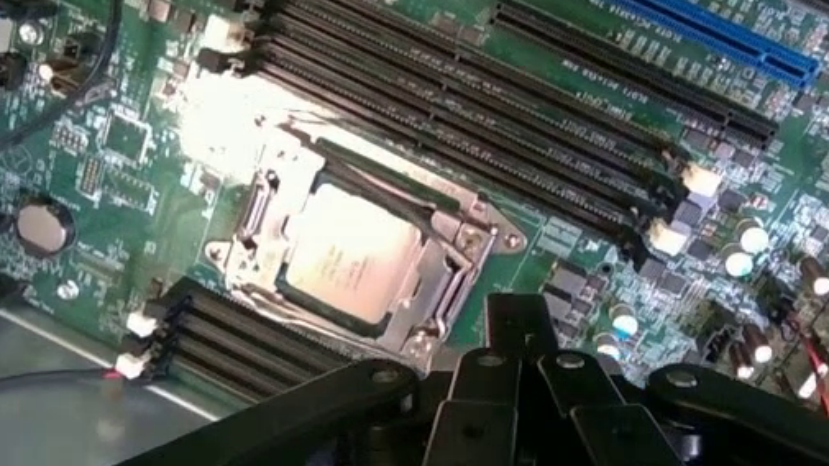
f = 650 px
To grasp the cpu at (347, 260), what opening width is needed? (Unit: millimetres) 42 mm
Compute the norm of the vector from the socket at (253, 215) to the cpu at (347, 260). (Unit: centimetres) 3.7 cm
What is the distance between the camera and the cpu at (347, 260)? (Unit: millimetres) 220 mm
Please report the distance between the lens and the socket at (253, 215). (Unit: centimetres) 22.6 cm
